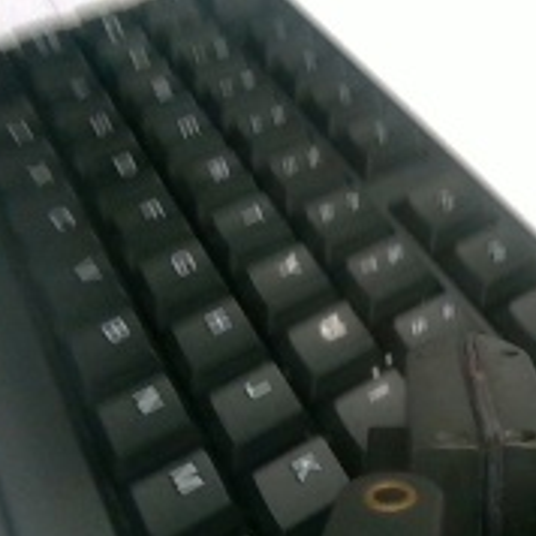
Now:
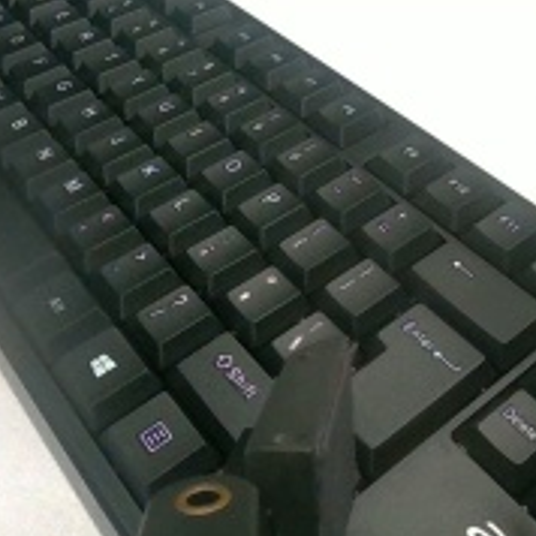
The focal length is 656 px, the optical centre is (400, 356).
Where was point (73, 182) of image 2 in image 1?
[187, 468]
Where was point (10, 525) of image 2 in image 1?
out of view
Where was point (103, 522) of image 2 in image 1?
out of view
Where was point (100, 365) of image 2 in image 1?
out of view
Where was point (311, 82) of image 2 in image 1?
out of view
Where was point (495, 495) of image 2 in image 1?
out of view
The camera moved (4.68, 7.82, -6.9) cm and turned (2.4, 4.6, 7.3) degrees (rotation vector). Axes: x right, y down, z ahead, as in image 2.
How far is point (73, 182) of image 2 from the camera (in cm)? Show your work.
Match in image 1: (187, 468)
Lens distortion: small
With the camera's turn undone = (187, 468) rotated by (-2.4, -4.6, -7.3) degrees = (144, 531)
Shift in y = 531 - 182 = 349 px
Pixels from centre = 531 - 356 = 175 px
Depth = (focal length * move down - pixels from centre * move ahead) / shift = (656 * 7.82 - 175 * (-6.9)) / 349 = (5129.92 - (-1207.5)) / 349 = 6337.42 / 349 = 18.2 cm
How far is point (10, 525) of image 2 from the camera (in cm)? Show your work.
Match in image 1: out of view, so can't triangulate
Depth ≈ 14.4 cm
